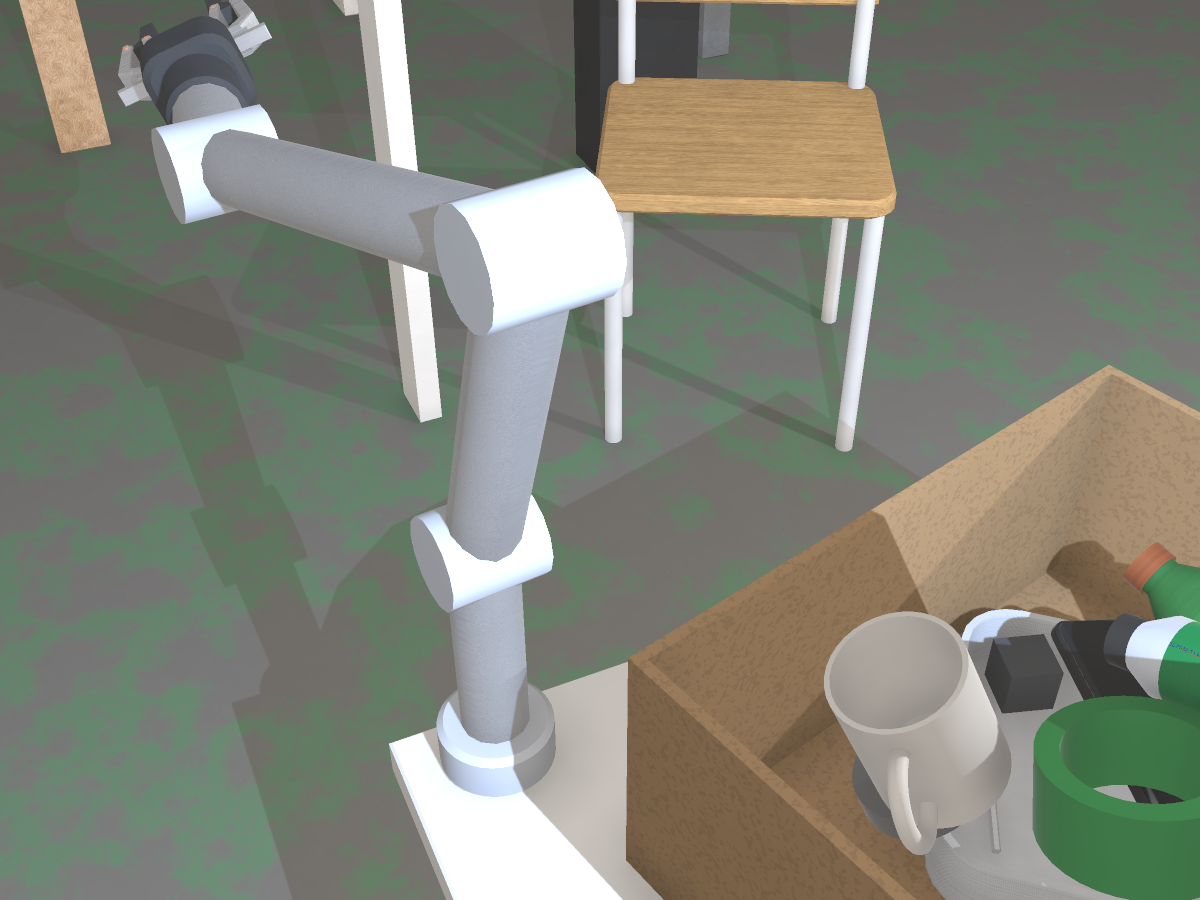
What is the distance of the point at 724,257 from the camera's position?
8.910 feet

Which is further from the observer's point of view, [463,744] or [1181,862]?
[463,744]

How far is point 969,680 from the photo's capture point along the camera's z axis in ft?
2.211

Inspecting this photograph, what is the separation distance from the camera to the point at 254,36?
887 mm

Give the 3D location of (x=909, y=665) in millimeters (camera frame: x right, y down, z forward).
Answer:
(169, 118, 743)

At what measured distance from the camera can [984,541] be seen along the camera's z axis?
34.13 inches

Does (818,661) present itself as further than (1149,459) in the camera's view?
No

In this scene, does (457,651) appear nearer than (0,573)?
Yes

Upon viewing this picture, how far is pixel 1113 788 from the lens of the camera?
81.4cm

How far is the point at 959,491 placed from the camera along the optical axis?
31.80 inches

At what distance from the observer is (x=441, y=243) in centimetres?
54.8

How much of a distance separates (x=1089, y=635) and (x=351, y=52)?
10.193 ft

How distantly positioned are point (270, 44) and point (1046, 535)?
3.103m

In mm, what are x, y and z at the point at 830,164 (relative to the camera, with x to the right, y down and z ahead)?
(344, -426, 2032)

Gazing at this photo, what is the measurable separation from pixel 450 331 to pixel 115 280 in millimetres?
696

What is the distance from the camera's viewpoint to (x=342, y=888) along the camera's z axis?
1600 mm

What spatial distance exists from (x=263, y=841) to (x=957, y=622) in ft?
3.450
